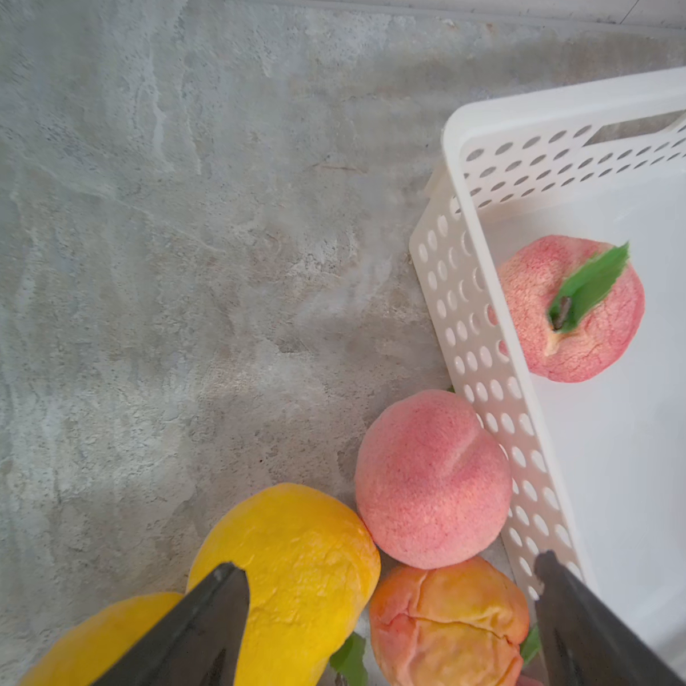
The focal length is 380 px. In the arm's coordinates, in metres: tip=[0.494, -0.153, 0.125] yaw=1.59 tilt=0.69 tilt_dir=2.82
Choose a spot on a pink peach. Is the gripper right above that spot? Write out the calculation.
Pink peach: pixel (434, 479)
Going straight down, the gripper lands at: (357, 518)
Offset right in the picture ≈ 0.024 m
Offset up in the picture ≈ 0.016 m
Picture right, in the arm's axes = (cos(yaw), sin(yaw)) = (cos(1.59), sin(1.59)) = (-0.019, 1.000)
Picture up, in the arm's axes = (-sin(yaw), cos(yaw)) = (-1.000, -0.019)
Move = offset right * picture right + offset up * picture up = 0.024 * (-0.019, 1.000) + 0.016 * (-1.000, -0.019) = (-0.016, 0.024) m
New position = tip + move = (0.494, -0.153) + (-0.016, 0.024) = (0.478, -0.129) m
Distance to move = sqrt((-0.016)^2 + 0.024^2) = 0.029 m
Lined up (within 0.02 m)? 0.029 >= 0.02, so no
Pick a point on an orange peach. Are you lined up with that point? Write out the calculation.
Orange peach: pixel (449, 615)
Going straight down, the gripper lands at: (357, 518)
Offset right in the picture ≈ 0.037 m
Offset up in the picture ≈ -0.038 m
Picture right, in the arm's axes = (cos(yaw), sin(yaw)) = (cos(1.59), sin(1.59)) = (-0.019, 1.000)
Picture up, in the arm's axes = (-sin(yaw), cos(yaw)) = (-1.000, -0.019)
Move = offset right * picture right + offset up * picture up = 0.037 * (-0.019, 1.000) + (-0.038) * (-1.000, -0.019) = (0.037, 0.038) m
New position = tip + move = (0.494, -0.153) + (0.037, 0.038) = (0.531, -0.115) m
Distance to move = sqrt(0.037^2 + 0.038^2) = 0.053 m
Lined up (within 0.02 m)? 0.053 >= 0.02, so no
